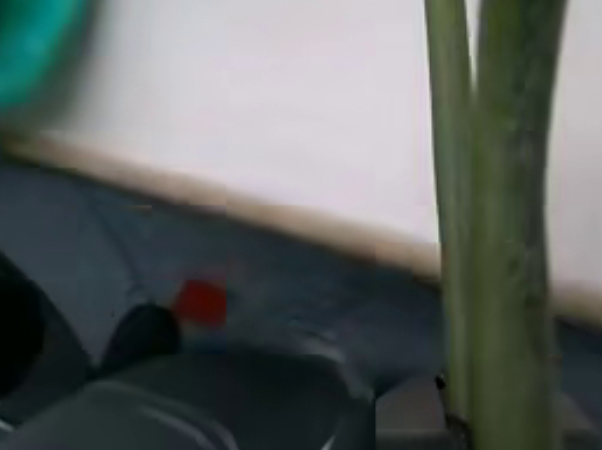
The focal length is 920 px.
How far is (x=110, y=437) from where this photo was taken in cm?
33.9

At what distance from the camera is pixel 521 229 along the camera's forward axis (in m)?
0.066

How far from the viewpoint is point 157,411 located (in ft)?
1.197

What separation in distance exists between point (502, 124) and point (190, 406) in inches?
13.07

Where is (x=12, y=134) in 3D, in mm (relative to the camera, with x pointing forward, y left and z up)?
(162, 49, 15)

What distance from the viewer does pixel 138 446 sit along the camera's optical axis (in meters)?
0.340

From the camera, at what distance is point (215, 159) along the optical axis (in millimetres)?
154

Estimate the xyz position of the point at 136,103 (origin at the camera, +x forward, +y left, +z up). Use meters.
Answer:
(0.160, 0.027, 0.020)

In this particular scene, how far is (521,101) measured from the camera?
2.48 inches

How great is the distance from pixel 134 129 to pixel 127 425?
214 millimetres

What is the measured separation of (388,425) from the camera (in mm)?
73

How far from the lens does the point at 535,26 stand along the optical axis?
0.204 feet

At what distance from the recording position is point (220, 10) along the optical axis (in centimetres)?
15.7

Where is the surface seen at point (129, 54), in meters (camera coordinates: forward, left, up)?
(0.162, 0.029, 0.029)
